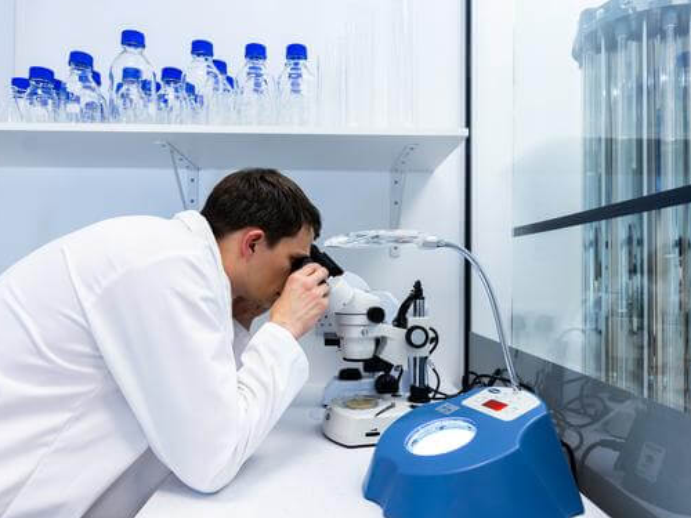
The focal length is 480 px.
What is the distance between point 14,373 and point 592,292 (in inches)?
42.4

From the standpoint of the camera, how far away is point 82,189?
1568mm

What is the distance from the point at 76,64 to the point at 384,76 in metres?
0.79

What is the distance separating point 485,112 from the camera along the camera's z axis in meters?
1.58

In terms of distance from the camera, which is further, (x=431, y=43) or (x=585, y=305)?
(x=431, y=43)

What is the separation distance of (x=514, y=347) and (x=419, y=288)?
14.7 inches

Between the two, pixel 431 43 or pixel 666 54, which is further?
pixel 431 43

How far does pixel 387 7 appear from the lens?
1.64 metres

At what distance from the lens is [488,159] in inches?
61.2

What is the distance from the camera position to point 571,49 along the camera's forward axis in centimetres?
108

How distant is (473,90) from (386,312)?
2.90 feet

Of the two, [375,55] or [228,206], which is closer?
[228,206]

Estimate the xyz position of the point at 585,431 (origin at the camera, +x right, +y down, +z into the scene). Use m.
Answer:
(0.46, 0.33, 0.91)

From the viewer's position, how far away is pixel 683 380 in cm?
70

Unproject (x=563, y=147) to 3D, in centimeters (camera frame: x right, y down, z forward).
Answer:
(52, -26, 114)

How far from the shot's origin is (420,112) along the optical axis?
1635 millimetres

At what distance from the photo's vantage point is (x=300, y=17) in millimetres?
1629

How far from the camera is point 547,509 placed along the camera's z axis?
67 centimetres

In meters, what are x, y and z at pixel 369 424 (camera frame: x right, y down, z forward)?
(0.05, 0.36, 1.02)

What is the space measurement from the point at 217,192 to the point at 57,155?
2.29 feet

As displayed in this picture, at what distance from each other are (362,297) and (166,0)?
1246 millimetres

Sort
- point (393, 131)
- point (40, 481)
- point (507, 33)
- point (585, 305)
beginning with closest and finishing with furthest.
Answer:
point (40, 481), point (585, 305), point (393, 131), point (507, 33)

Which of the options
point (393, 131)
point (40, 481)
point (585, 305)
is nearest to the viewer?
point (40, 481)
